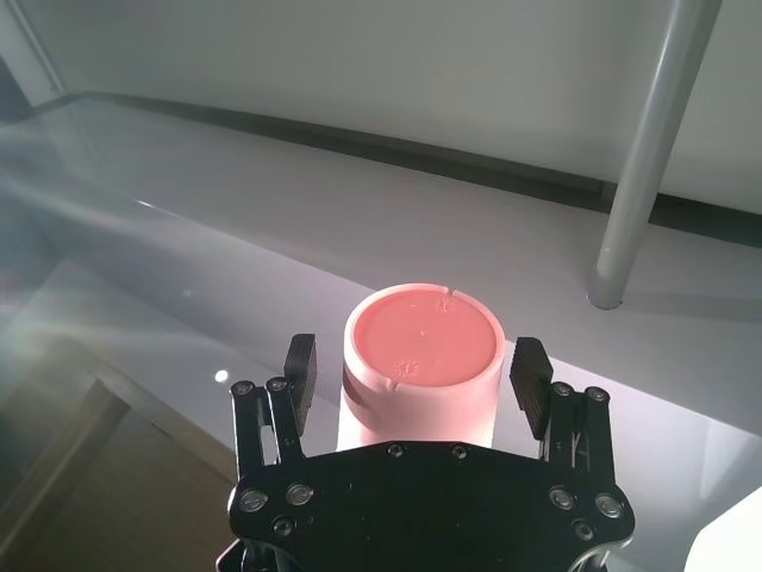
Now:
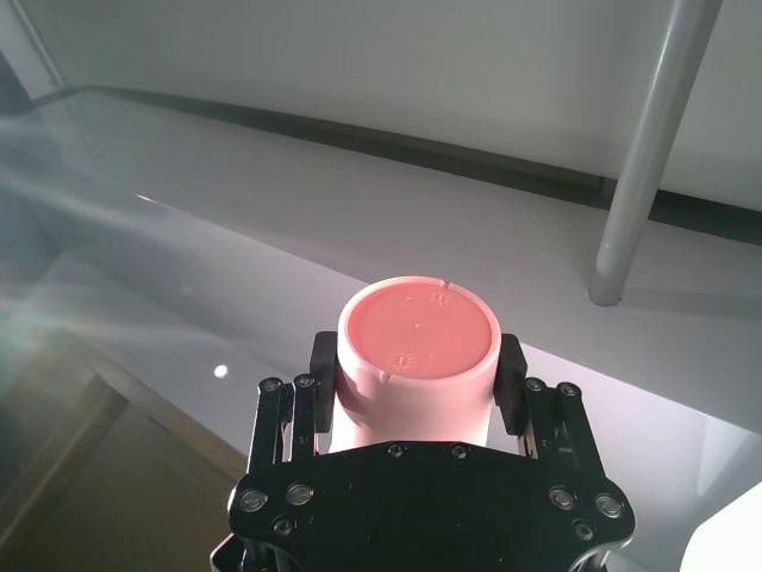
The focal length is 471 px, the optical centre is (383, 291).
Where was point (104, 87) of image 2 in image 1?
[103, 93]
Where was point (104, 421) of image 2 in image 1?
[105, 426]
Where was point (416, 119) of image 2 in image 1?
[415, 124]
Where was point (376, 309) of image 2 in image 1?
[380, 322]
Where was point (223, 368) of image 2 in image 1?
[223, 373]
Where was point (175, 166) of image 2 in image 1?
[175, 171]
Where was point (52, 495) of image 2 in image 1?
[53, 501]
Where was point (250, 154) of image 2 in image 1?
[250, 159]
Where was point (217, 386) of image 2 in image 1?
[217, 391]
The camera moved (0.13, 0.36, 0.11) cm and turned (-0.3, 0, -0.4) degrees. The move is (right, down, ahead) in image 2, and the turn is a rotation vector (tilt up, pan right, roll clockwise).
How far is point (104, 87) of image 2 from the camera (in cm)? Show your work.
Match in image 1: (103, 93)
Lens distortion: small
With the camera's turn undone = (103, 93) rotated by (0.3, 0, 0.4) degrees = (104, 88)
Disparity in y = 88 - 87 = 1 px, too small to triangulate
Depth ≈ 166.5 cm
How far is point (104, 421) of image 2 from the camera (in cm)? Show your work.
Match in image 1: (105, 426)
Lens distortion: small
With the camera's turn undone = (105, 426) rotated by (0.3, 0, 0.4) degrees = (104, 421)
Disparity in x = 104 - 104 = 0 px, too small to triangulate
Depth ≈ 151.8 cm
